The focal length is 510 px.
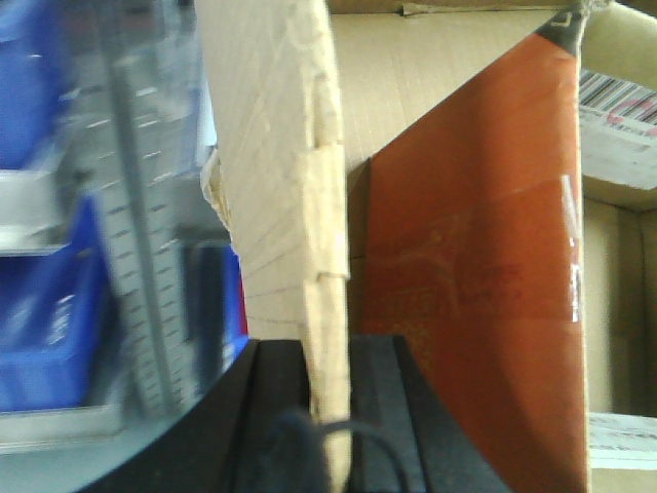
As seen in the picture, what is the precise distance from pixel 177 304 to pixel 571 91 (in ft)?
2.87

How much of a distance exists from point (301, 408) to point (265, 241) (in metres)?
0.05

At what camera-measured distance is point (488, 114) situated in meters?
0.17

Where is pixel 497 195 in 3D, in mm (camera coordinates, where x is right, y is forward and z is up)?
(56, 158, 9)

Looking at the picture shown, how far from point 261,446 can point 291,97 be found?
0.06 metres

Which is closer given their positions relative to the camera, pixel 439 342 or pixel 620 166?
pixel 439 342

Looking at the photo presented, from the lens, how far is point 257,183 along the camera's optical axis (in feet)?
0.43

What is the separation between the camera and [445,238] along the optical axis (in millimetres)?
190

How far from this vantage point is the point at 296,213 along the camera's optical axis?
91 mm

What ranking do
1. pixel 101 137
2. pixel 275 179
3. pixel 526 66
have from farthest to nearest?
1. pixel 101 137
2. pixel 526 66
3. pixel 275 179

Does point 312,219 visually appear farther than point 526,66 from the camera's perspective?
No

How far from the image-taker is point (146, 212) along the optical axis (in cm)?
72.5

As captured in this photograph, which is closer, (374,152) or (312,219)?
(312,219)

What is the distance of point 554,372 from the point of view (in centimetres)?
13.1

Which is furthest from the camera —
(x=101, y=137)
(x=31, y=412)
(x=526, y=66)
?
(x=31, y=412)

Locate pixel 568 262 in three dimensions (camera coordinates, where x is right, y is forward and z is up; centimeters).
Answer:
(6.5, 13.2, -1.0)

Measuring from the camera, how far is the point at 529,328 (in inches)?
5.47

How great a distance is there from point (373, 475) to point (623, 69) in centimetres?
20.1

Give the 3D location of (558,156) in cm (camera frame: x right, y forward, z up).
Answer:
(6.5, 13.7, 1.8)

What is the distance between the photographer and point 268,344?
98 millimetres

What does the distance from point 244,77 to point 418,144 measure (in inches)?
4.16

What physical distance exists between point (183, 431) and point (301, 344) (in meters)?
0.03

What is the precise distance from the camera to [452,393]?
181 mm
